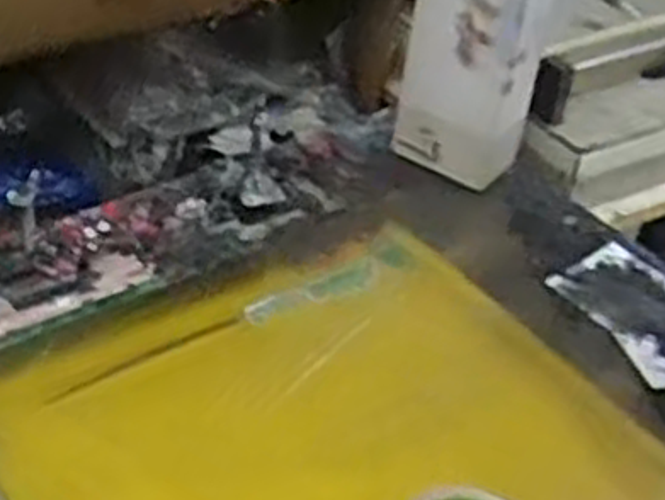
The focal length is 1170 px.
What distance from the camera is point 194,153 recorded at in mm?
1167

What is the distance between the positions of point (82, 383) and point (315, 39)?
522mm

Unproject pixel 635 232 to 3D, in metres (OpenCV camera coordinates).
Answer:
(0.280, -0.016, 1.157)

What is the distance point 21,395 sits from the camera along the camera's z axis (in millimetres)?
807

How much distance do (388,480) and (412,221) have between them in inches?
10.26

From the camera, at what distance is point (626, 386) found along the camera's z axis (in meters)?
0.894

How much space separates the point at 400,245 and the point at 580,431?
21.5 centimetres

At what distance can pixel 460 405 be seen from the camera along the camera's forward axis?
0.886 m

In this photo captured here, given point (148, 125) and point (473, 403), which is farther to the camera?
point (148, 125)

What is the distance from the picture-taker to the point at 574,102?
1.120m

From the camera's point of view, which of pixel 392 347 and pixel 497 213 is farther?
pixel 497 213

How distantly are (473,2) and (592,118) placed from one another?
9.57 inches

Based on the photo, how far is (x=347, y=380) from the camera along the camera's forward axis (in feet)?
2.920

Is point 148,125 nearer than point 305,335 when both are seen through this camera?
No

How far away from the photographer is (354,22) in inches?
47.21

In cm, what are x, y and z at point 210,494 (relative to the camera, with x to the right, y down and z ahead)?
(-8.4, 16.8, 80.0)

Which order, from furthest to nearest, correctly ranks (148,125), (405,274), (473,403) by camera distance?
(148,125) > (405,274) > (473,403)

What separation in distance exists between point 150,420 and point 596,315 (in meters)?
0.347

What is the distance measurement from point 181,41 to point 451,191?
311mm

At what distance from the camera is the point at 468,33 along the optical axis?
942 mm

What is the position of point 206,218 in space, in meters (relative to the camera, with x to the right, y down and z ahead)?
(-0.104, -0.026, 0.961)

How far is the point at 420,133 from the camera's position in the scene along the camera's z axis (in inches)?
40.50

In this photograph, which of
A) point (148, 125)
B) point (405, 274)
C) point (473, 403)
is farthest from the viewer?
point (148, 125)
